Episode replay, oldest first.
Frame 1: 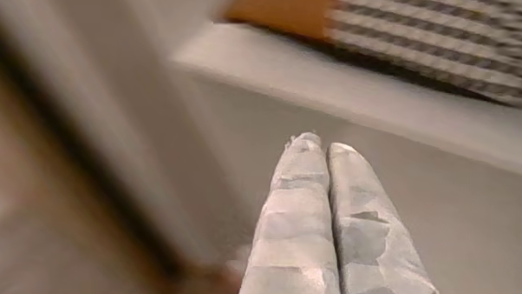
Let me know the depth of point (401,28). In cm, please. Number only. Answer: 62.4
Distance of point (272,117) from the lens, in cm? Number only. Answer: 105.0
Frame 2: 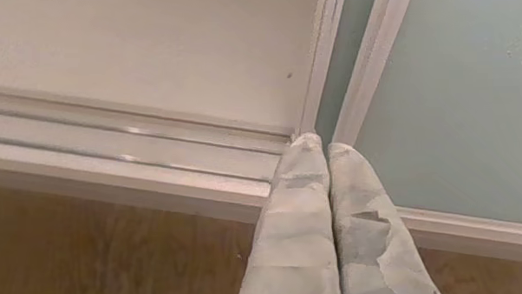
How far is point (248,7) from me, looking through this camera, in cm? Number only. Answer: 83.5
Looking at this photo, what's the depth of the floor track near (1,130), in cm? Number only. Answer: 74.0
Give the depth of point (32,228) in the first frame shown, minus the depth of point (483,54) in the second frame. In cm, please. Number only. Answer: 105.2
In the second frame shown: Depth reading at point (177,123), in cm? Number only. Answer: 75.5
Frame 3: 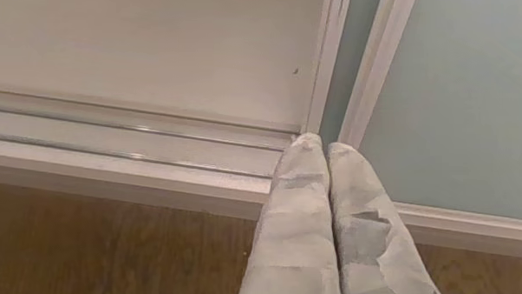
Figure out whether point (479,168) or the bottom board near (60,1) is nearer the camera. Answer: point (479,168)
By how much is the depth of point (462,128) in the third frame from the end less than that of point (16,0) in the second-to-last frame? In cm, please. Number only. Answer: 22.0
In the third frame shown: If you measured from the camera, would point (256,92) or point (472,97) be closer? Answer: point (472,97)
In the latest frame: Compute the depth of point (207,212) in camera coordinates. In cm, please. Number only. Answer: 75.0
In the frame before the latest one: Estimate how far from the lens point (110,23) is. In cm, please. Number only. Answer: 81.6
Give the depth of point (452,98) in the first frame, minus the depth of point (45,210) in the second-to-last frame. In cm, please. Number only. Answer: -10.5
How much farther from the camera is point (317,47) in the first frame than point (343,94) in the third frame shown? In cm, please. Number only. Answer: 20.7
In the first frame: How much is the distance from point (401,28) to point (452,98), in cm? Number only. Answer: 9.8
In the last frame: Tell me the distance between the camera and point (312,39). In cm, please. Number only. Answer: 80.8
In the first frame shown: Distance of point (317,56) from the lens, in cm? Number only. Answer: 77.1
